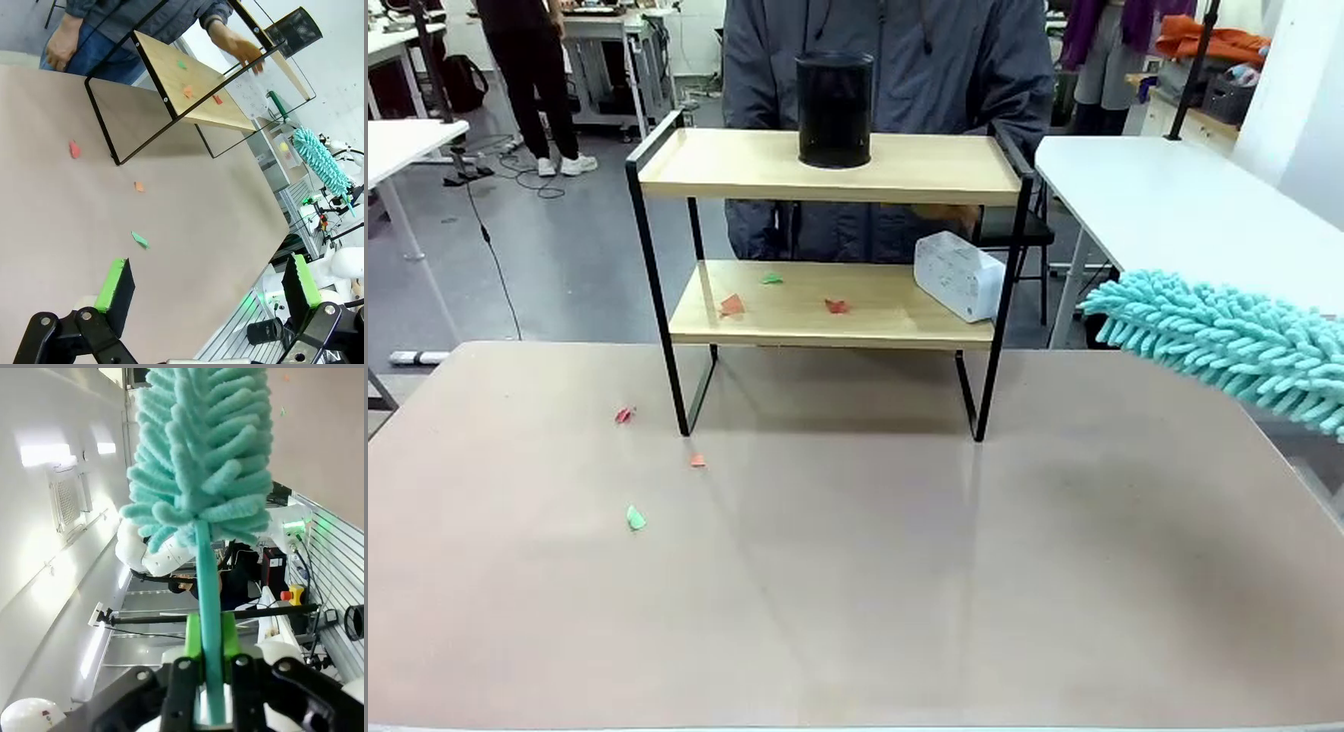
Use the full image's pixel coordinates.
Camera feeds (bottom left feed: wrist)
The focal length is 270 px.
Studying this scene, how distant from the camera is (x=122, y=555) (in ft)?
3.307

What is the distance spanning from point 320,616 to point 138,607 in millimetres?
3944

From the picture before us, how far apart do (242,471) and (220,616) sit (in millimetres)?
78

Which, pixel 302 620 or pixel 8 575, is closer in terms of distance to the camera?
pixel 302 620

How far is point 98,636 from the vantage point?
350.5 centimetres

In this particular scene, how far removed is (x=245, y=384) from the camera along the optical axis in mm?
131

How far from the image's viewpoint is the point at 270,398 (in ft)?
2.561

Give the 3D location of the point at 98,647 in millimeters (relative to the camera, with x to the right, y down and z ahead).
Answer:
(-1100, 1266, 3311)

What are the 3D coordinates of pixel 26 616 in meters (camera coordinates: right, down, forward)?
(-1.375, 0.570, 2.081)

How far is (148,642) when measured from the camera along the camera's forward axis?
145.23 inches

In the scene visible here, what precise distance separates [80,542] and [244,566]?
6.889ft

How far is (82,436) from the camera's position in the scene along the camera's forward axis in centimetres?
357.7

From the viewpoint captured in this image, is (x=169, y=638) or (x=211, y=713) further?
(x=169, y=638)

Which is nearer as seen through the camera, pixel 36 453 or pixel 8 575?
pixel 8 575

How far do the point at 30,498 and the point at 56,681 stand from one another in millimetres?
1807

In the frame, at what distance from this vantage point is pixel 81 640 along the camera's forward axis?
3.052m

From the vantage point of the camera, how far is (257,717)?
84mm
